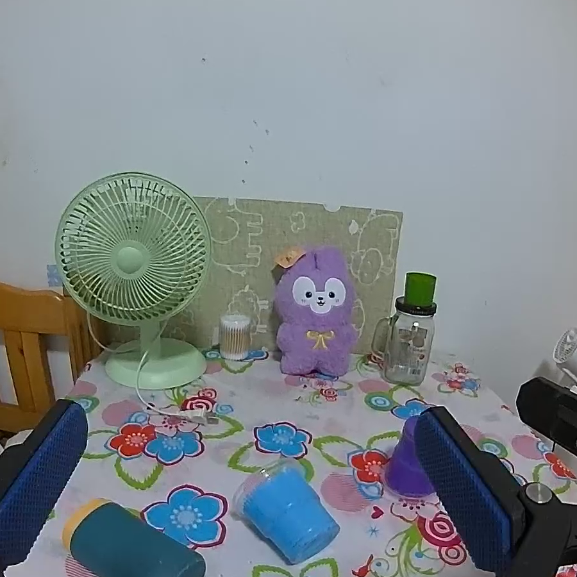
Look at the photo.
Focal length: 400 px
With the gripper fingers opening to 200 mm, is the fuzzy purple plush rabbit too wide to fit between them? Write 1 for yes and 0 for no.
0
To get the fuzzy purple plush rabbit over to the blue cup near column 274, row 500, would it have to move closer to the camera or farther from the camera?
closer
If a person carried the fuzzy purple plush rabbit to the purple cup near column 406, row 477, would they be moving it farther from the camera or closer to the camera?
closer
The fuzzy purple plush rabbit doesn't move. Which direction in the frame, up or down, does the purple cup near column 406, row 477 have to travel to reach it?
up
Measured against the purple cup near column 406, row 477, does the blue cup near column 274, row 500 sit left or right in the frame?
left
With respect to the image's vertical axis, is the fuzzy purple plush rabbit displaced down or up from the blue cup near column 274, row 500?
up
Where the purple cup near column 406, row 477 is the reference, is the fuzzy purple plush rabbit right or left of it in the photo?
left
